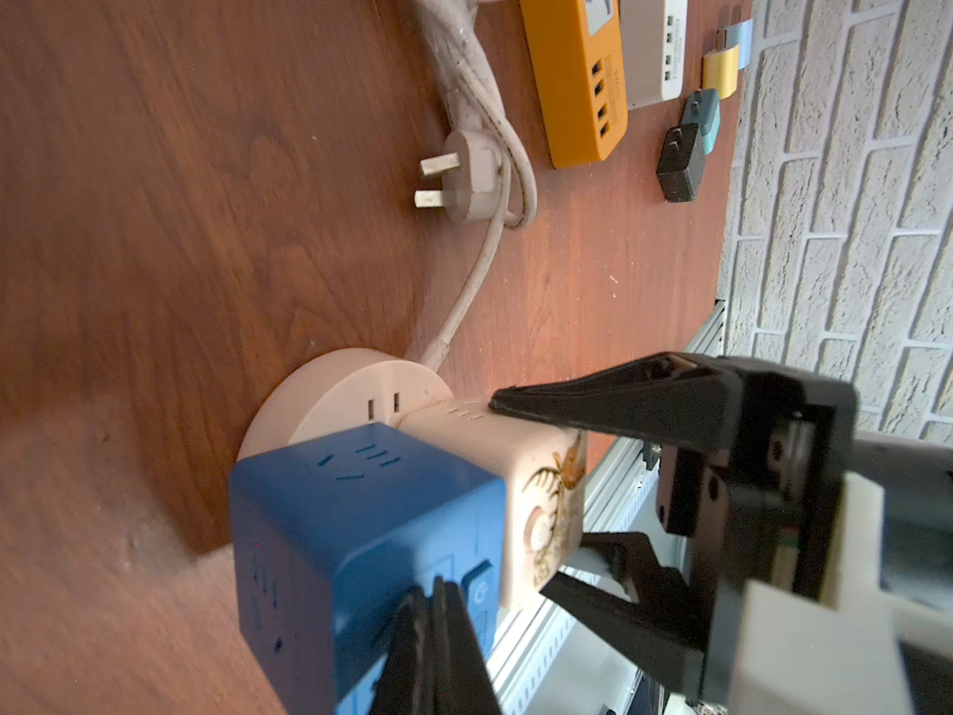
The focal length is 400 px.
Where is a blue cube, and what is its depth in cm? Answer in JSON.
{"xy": [361, 512], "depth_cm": 9.5}
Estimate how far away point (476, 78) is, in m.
0.16
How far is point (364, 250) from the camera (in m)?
0.17
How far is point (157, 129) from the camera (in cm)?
11.4
